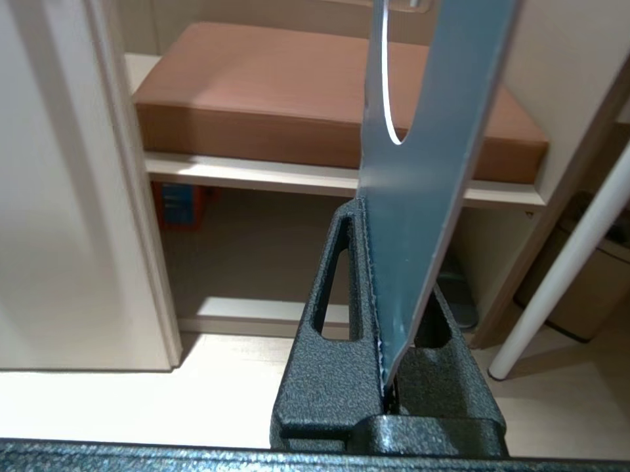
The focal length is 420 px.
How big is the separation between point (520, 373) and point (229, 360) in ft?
2.144

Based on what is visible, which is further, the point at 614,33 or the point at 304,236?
the point at 304,236

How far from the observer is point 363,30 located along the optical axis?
1007mm

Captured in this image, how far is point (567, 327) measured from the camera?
103.1 cm

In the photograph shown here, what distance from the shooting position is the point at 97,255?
2.193 feet

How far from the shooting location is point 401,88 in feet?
2.598

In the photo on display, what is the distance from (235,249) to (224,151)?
404mm

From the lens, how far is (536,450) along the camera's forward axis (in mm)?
818

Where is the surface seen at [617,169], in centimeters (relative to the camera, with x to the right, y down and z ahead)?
(43.6, -9.6, 59.3)

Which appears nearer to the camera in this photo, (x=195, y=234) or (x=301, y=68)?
(x=301, y=68)

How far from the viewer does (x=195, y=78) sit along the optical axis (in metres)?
0.729

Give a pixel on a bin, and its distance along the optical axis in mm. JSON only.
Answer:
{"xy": [600, 275], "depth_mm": 917}

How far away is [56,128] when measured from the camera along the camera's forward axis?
53.0cm

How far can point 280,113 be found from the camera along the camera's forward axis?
67.6cm

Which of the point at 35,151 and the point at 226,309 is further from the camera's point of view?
the point at 226,309

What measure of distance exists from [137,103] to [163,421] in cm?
58.0

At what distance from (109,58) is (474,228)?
0.809 meters

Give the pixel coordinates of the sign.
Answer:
[422, 164]

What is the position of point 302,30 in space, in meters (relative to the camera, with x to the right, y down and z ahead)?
(-0.029, -0.490, 1.006)
